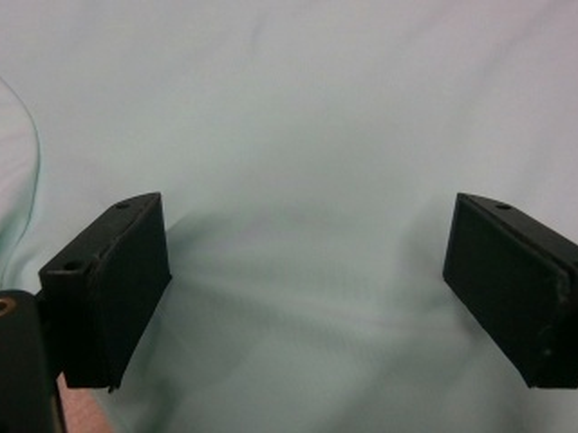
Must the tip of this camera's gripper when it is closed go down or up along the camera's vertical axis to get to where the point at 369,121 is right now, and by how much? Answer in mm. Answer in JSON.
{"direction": "up", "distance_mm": 32}

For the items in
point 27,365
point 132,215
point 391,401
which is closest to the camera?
point 27,365

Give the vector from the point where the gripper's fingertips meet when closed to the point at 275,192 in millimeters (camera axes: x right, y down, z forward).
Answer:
(-6, -4, 31)

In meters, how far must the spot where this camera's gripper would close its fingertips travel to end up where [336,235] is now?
0.03

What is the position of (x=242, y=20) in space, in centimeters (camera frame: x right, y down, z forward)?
(-2.0, -8.5, 16.9)

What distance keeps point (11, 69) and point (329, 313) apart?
6.58 inches

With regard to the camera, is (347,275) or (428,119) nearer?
(347,275)

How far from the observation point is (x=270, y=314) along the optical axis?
0.414ft

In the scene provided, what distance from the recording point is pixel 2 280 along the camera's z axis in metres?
0.12

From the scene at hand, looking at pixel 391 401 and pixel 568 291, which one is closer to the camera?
pixel 568 291

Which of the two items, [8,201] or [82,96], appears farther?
[82,96]

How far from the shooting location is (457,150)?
0.15m

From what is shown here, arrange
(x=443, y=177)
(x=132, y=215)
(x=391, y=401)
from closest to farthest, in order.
(x=132, y=215) < (x=391, y=401) < (x=443, y=177)

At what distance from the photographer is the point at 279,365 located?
122mm

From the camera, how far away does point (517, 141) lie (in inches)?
5.88

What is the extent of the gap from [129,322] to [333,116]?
0.346 ft

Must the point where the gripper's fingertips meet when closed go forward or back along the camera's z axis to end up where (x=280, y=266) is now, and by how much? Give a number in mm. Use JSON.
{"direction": "forward", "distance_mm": 24}

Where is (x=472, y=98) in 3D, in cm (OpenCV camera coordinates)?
(7.2, -4.7, 15.6)

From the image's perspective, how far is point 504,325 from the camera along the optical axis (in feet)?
0.28

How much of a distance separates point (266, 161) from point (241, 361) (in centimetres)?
6.9

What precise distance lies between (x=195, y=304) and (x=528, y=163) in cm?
12.9

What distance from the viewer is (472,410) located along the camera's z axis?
0.12 metres

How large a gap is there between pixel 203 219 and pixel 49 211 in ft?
0.18

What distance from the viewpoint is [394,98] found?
6.10 inches

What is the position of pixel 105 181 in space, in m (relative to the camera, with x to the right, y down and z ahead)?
(-0.070, -0.013, 0.146)

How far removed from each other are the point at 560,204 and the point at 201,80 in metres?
0.14

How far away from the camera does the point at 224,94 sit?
0.512ft
